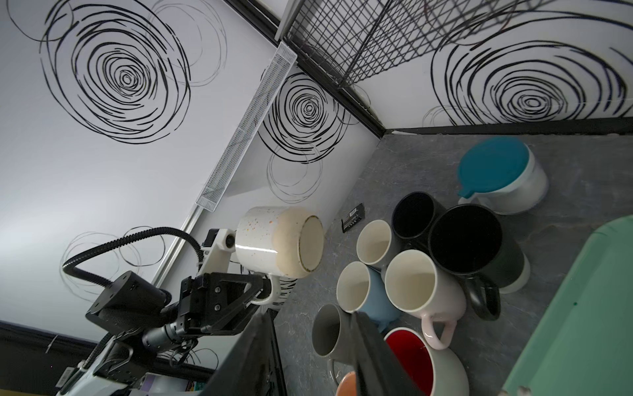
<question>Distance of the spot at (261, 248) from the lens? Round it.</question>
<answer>~26 cm.</answer>
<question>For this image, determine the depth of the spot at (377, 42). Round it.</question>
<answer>~48 cm.</answer>
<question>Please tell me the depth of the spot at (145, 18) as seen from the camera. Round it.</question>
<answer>~55 cm.</answer>
